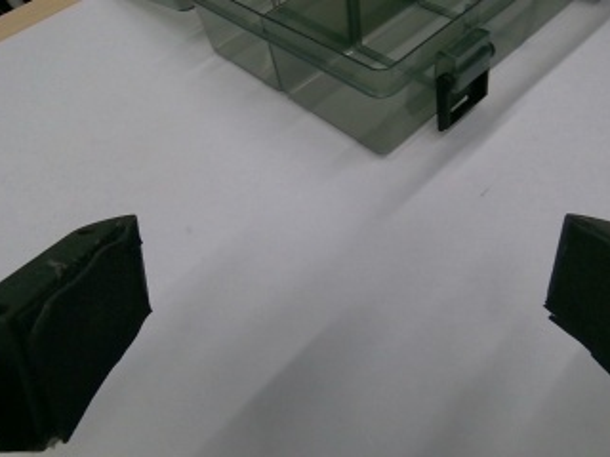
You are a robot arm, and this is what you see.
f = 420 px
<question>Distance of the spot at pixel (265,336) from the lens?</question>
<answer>~13.3 cm</answer>
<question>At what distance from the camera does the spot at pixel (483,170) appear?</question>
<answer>~15.5 cm</answer>
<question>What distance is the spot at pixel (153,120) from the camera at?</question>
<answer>~20.5 cm</answer>
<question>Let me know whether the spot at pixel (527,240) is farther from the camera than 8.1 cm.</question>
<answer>yes</answer>
